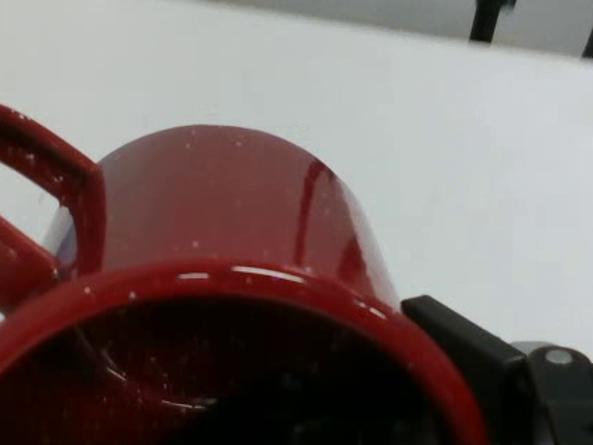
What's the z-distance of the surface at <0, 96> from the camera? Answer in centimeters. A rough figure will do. 61
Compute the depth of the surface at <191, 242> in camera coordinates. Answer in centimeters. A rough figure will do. 13
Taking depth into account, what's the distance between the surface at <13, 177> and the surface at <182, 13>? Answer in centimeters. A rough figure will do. 19
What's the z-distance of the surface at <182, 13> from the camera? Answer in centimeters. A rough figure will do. 66
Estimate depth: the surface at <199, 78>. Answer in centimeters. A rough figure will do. 62
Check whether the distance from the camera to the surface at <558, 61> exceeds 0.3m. yes
